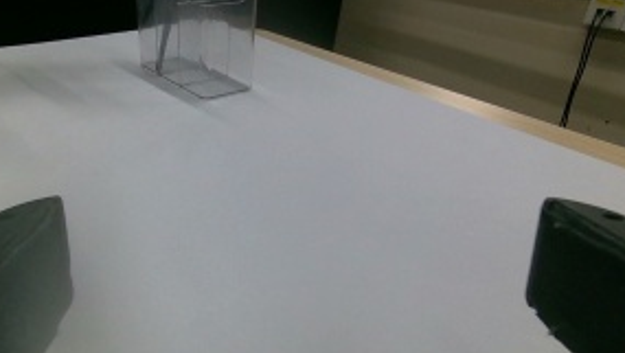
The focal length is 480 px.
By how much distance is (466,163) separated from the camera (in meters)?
0.372

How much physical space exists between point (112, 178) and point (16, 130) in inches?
4.50

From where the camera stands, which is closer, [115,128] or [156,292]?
[156,292]

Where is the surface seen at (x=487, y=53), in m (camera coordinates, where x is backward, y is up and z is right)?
(-1.547, 0.379, 0.534)

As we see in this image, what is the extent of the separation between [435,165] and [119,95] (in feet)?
0.926

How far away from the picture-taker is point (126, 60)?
1.685 ft

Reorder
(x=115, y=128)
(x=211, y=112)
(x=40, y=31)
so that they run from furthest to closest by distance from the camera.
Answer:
(x=40, y=31) > (x=211, y=112) > (x=115, y=128)

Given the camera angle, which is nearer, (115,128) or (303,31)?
(115,128)

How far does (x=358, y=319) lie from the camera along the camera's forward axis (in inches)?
8.65

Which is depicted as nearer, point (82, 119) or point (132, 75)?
point (82, 119)

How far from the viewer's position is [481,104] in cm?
55.6

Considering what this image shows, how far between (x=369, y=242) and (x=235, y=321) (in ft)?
0.312

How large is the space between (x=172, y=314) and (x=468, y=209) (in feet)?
0.643

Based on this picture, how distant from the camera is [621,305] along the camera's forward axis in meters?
0.080

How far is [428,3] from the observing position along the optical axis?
1609 millimetres

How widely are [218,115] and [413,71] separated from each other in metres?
1.424

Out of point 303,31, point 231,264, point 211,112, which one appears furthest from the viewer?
point 303,31

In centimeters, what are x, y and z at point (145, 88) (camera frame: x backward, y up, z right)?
(-44.5, 8.5, -16.1)

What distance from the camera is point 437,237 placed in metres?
0.282

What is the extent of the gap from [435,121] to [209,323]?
0.301 m

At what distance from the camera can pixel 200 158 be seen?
1.101 feet

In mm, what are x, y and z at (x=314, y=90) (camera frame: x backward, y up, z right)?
(-478, 85, 1)

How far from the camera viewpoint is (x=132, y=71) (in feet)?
1.582
